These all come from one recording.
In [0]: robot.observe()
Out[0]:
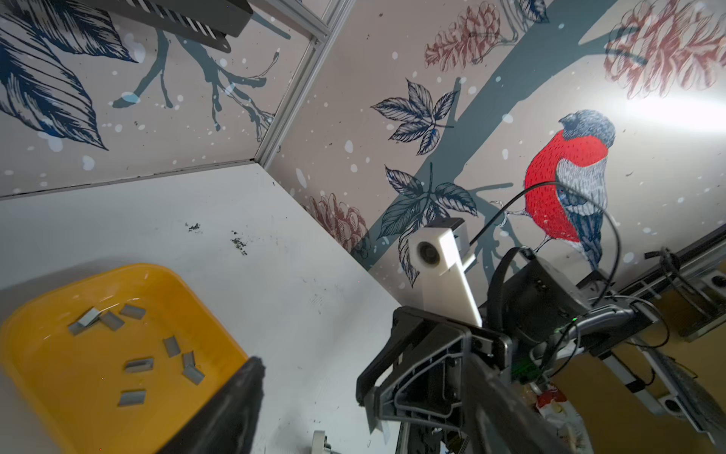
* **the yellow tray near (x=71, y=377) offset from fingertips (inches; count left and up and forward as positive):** (+12.8, -7.5, +5.0)
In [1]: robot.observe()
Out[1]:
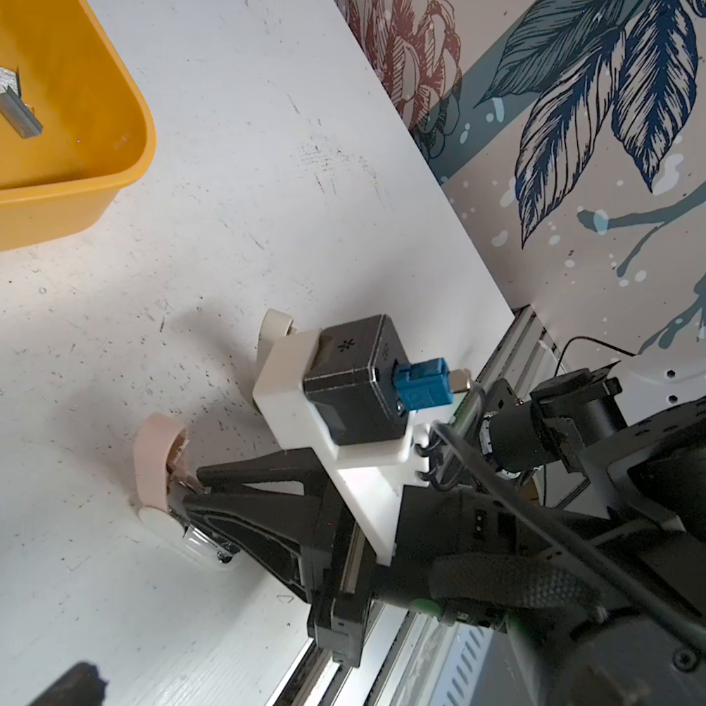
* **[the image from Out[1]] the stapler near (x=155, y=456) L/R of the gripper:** left
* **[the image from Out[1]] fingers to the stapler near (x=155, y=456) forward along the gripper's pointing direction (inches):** 4.6
